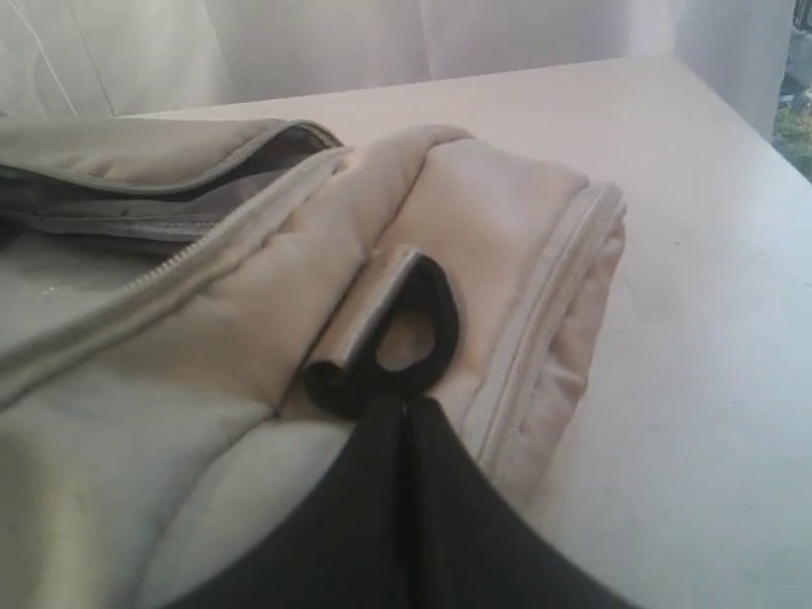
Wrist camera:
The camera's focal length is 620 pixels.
- will need to grip the zip slider @ x=401, y=288, how wide is it
(Unit: centimetres)
- 3.0 centimetres
- In the real world, how long is the zip slider @ x=401, y=288, in centimetres?
- 4.5 centimetres
- What's the distance to the zip slider @ x=401, y=288 from the camera position, in centimetres?
- 15.2 centimetres
